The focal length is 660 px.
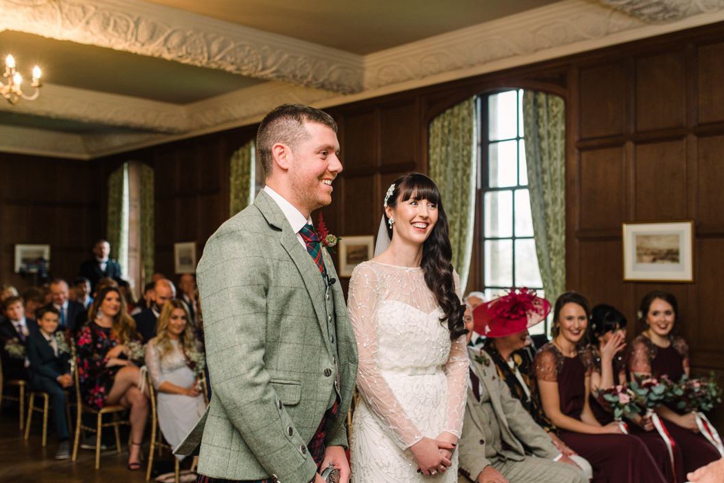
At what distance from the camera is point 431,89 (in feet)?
24.4

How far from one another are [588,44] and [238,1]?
3255 millimetres

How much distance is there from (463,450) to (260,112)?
268 inches

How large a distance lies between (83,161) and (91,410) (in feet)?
26.1

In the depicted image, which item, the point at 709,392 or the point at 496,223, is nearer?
the point at 709,392

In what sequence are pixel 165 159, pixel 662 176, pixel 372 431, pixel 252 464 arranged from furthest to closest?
pixel 165 159 > pixel 662 176 > pixel 372 431 > pixel 252 464

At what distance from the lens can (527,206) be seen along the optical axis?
689 cm

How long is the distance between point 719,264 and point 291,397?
15.7ft

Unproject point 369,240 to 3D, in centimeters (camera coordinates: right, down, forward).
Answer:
(9, -1, 797)

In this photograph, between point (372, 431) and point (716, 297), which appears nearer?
point (372, 431)

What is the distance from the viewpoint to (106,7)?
19.4 ft

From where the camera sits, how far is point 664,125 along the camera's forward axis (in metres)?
5.69

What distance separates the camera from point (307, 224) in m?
1.91

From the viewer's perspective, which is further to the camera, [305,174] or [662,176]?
[662,176]

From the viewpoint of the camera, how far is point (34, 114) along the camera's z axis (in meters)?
9.62

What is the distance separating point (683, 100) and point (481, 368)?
343cm

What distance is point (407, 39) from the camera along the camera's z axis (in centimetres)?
723

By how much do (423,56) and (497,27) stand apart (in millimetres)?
938

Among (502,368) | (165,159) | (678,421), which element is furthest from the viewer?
(165,159)

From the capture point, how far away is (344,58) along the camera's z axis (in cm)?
768

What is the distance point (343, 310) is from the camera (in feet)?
6.48

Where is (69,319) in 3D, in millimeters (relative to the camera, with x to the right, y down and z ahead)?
(-3951, 1049, 8813)

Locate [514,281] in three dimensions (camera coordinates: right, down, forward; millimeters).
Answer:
(1595, 417, 6965)
